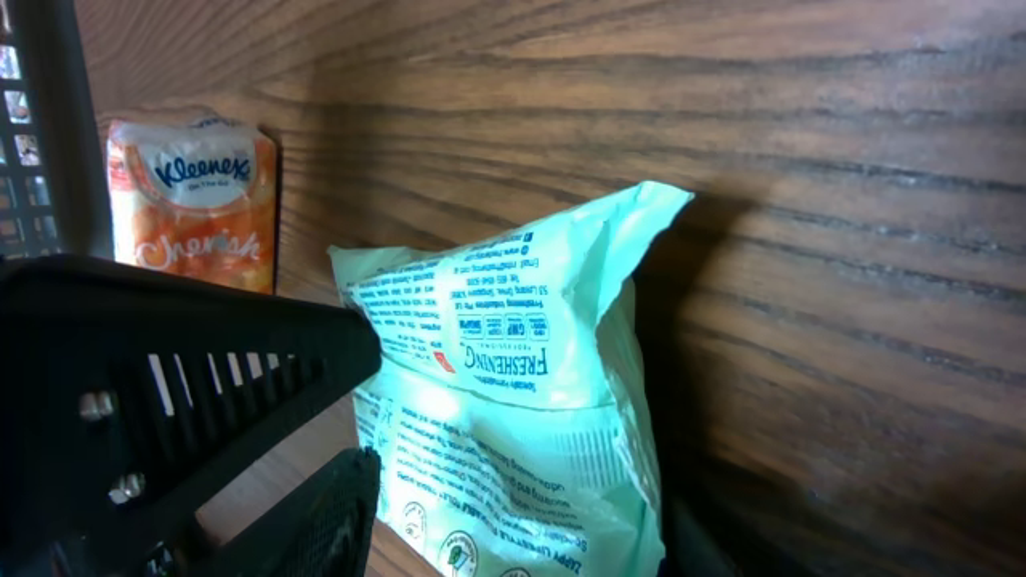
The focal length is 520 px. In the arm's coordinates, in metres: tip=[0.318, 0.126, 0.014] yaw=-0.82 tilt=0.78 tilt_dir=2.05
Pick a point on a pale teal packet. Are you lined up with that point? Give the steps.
Pale teal packet: at (504, 423)
Spot straight below the gripper: (519, 469)
Error right in the picture ≈ -0.005 m
Error up in the picture ≈ 0.008 m
Picture right, in the arm's axes = (cos(yaw), sin(yaw)) = (cos(-0.82), sin(-0.82)) = (0.682, -0.731)
Picture up, in the arm's axes = (-sin(yaw), cos(yaw)) = (0.731, 0.682)
Move = error right × picture right + error up × picture up = -0.005 × (0.682, -0.731) + 0.008 × (0.731, 0.682) = (0.002, 0.009) m
Target = tip + move = (0.318, 0.126) + (0.002, 0.009) = (0.320, 0.135) m
Length of the move = √(0.002² + 0.009²) = 0.009 m
Lined up (within 0.02 m)? 0.009 < 0.02, so yes
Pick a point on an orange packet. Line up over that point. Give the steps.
Orange packet: at (189, 173)
Spot straight below the gripper: (519, 469)
Error right in the picture ≈ -0.153 m
Error up in the picture ≈ 0.052 m
Picture right, in the arm's axes = (cos(yaw), sin(yaw)) = (cos(-0.82), sin(-0.82)) = (0.682, -0.731)
Picture up, in the arm's axes = (-sin(yaw), cos(yaw)) = (0.731, 0.682)
Move = error right × picture right + error up × picture up = -0.153 × (0.682, -0.731) + 0.052 × (0.731, 0.682) = (-0.066, 0.147) m
Target = tip + move = (0.318, 0.126) + (-0.066, 0.147) = (0.252, 0.273) m
Length of the move = √((-0.066)² + 0.147²) = 0.161 m
Lined up already (within 0.02 m)? 0.161 ≥ 0.02, so no
